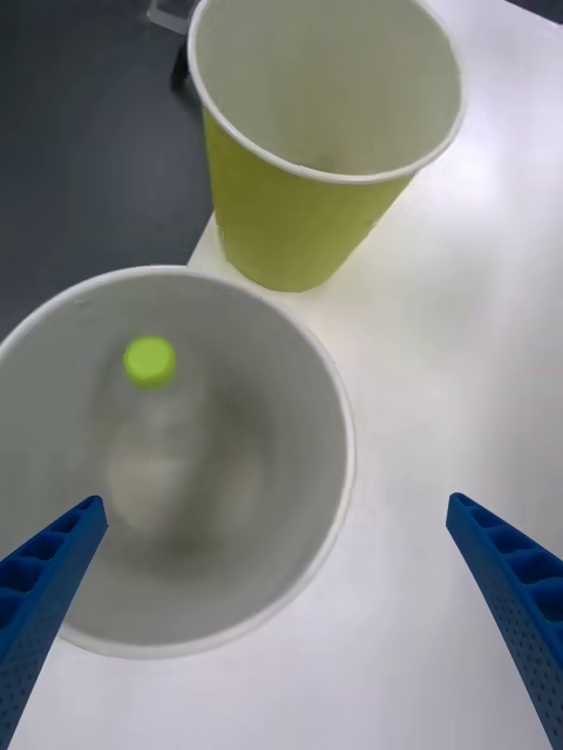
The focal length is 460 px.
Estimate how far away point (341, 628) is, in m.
0.45
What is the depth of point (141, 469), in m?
0.46
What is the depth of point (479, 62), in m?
0.68
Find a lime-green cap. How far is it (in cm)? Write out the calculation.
Position in the image: (143, 360)
Edge pixels: (123, 362), (175, 362)
Apparent size = 175 − 123 = 52 px
Real size ≈ 3.3 cm
Depth = focal length × real size ÷ apparent size = 460 × 3.3 ÷ 52 = 29.2 cm
